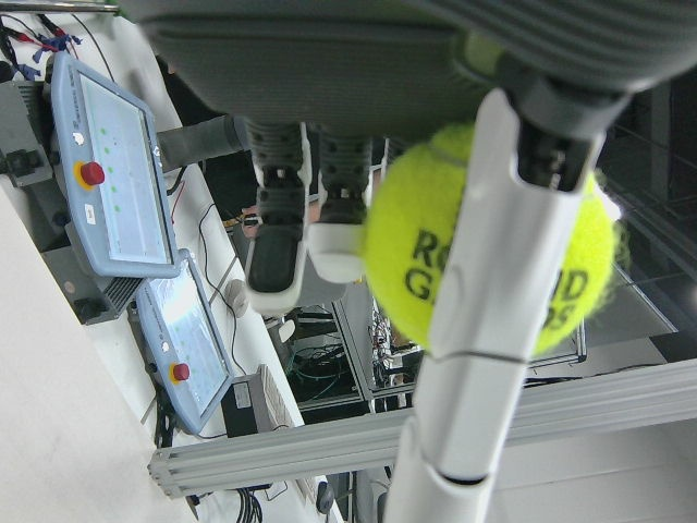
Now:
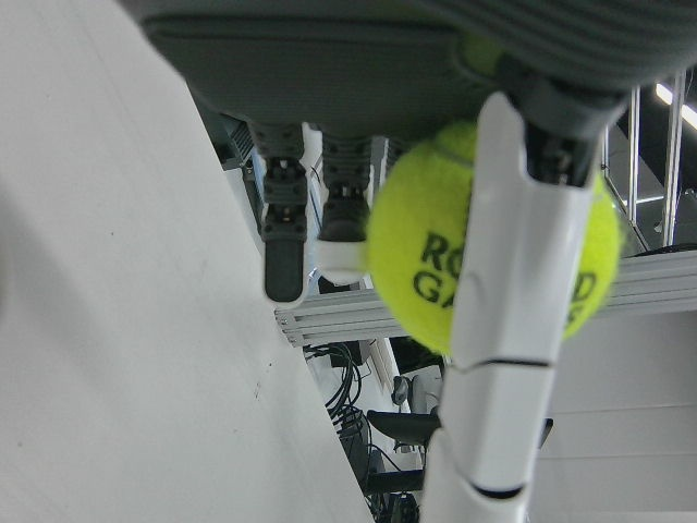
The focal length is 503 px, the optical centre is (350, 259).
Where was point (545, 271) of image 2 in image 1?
moved
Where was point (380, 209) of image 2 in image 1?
moved
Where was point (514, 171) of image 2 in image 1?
moved
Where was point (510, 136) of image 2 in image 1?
moved
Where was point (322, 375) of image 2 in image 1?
[226, 505]
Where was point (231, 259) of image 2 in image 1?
[93, 425]
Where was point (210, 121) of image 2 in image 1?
[82, 279]
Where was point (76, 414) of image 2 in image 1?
out of view
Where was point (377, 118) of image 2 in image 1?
on the gripper
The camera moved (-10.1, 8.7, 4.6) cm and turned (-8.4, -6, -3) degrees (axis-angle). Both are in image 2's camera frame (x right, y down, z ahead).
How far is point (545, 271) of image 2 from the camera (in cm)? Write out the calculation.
Match in image 1: it moved, so can't triangulate
Estimated depth ≈ 9.2 cm
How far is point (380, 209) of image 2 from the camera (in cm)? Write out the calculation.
Match in image 1: it moved, so can't triangulate
Estimated depth ≈ 13.3 cm
